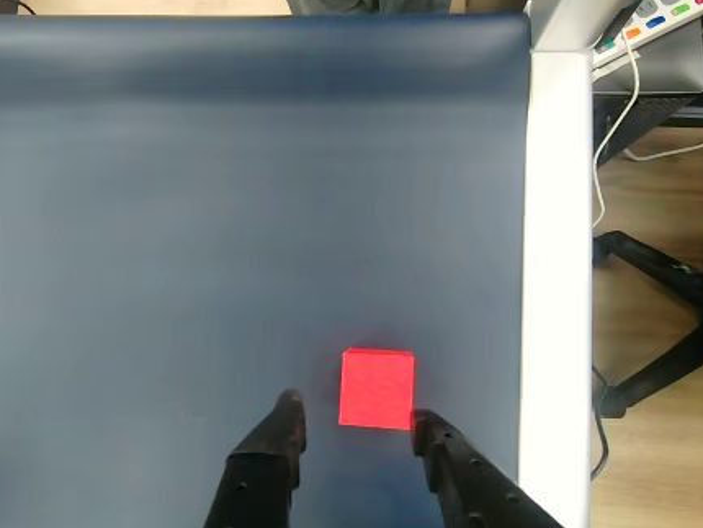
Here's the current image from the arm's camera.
Determine the distance from the spot at (x=162, y=358) to the spot at (x=432, y=188). Use centimeters. Digits only.
16.8
Depth of the spot at (x=211, y=196) from the viewer (centimeters)? Digits only.
21.8
Distance, the spot at (x=118, y=290) to the spot at (x=211, y=196) (centimeters)? Digits only.
7.1
